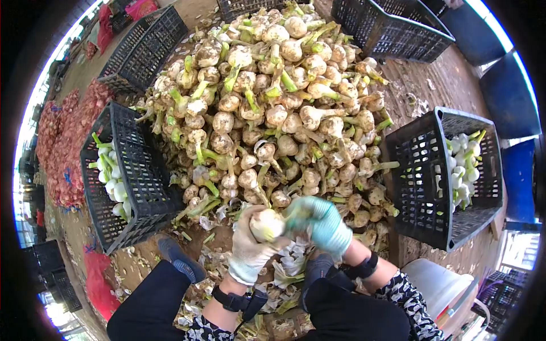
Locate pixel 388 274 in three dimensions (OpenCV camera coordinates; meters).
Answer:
(0.198, 0.175, 0.239)

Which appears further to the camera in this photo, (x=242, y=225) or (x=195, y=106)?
(x=195, y=106)

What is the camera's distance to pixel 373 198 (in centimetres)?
47.3

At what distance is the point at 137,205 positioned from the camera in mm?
311

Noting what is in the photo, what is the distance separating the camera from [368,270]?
0.823 feet

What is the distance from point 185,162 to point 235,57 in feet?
1.120

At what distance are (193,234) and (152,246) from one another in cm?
23.4

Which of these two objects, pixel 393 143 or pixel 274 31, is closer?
pixel 274 31

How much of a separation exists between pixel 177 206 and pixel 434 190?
712 mm

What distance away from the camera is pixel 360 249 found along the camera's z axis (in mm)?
260

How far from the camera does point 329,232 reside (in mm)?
253

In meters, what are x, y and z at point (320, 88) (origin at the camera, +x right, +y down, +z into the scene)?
(0.092, -0.206, 0.356)

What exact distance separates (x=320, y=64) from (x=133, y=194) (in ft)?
1.813

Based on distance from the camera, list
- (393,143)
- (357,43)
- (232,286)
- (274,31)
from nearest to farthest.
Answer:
(232,286), (274,31), (393,143), (357,43)

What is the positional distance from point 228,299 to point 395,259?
50.3cm

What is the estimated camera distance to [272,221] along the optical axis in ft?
0.905

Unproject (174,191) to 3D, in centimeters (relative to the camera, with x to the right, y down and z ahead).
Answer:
(-35.3, 4.3, 50.5)

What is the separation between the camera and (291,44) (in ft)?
0.991

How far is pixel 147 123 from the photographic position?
50.7 centimetres

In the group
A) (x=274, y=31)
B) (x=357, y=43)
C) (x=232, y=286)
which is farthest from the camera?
(x=357, y=43)

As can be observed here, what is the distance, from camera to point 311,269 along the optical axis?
1.512ft

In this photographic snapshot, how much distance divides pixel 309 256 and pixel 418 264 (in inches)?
15.01

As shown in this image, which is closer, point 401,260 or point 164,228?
point 401,260
